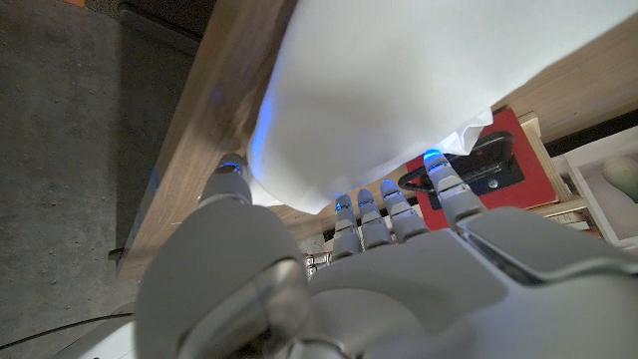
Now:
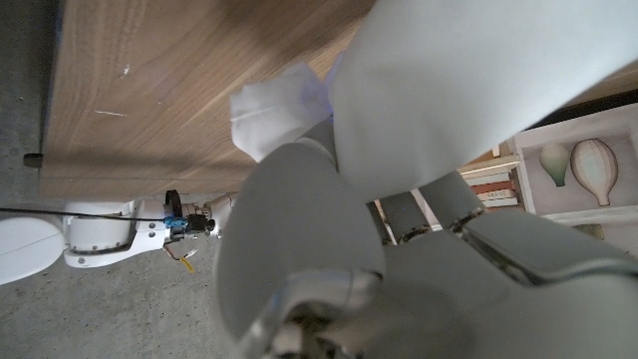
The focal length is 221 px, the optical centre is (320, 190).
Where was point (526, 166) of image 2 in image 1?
[590, 186]
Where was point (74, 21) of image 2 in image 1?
[168, 182]
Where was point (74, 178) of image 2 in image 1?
[145, 264]
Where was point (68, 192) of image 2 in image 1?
[137, 275]
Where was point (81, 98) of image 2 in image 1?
[162, 219]
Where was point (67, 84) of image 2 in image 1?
[154, 214]
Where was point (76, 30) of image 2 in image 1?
[169, 186]
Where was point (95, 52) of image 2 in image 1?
[179, 193]
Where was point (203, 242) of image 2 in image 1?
hidden
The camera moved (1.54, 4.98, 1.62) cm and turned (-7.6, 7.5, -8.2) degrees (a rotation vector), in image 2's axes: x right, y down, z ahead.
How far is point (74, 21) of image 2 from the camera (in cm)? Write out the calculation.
In image 1: (168, 182)
Lens distortion: small, but non-square pixels can throw off triangulation
Estimated depth ≈ 13.6 cm
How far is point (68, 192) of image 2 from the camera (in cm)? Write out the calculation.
In image 1: (137, 275)
Lens distortion: small, but non-square pixels can throw off triangulation
Estimated depth ≈ 52.2 cm
